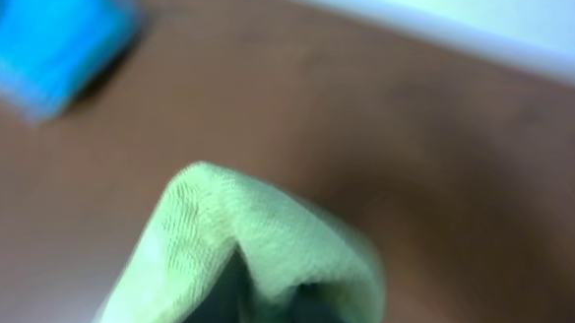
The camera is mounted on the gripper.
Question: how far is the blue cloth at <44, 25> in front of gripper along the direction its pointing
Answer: approximately 27.1 centimetres

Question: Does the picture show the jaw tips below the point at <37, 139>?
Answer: yes

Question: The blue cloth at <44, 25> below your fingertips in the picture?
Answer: no

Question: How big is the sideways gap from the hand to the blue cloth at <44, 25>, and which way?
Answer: left by 22.5 centimetres

